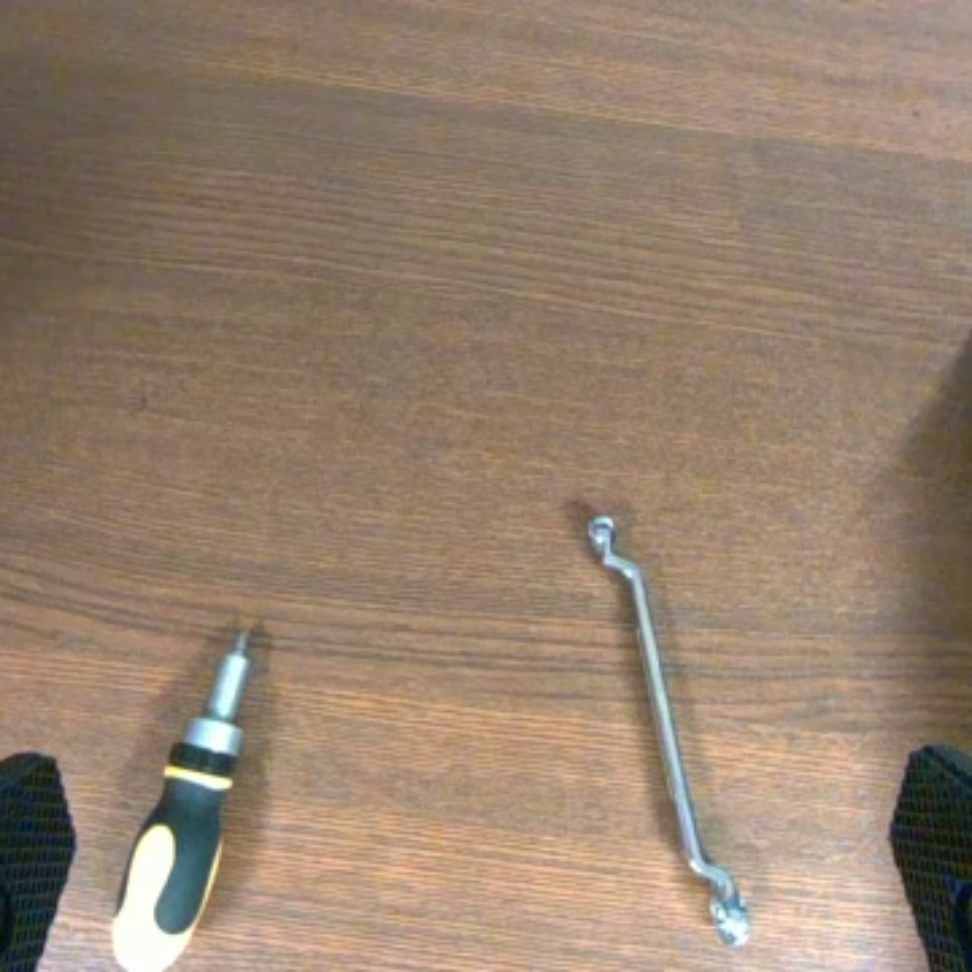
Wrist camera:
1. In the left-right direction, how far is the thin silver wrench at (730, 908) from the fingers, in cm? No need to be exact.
Seen from the wrist camera, the thin silver wrench at (730, 908) is offset from the fingertips by 9 centimetres right.
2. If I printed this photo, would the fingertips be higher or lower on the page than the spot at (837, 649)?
The fingertips are lower in the photo.
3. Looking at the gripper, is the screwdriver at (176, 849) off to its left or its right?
To line up with the screwdriver at (176, 849), the gripper must shift left.
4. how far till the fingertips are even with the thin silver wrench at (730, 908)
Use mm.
Only counting the approach direction, the thin silver wrench at (730, 908) is forward of the fingertip plane by 146 millimetres.
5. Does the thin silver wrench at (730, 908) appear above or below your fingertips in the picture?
In the picture, the thin silver wrench at (730, 908) is below the fingertips.
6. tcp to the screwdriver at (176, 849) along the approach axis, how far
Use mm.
Projected onto the approach axis, the distance from the fingertips to the screwdriver at (176, 849) comes to 143 millimetres.
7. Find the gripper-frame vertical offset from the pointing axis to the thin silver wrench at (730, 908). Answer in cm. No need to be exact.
In the gripper's frame, the vertical correction needed to align with the thin silver wrench at (730, 908) is 20 centimetres down.
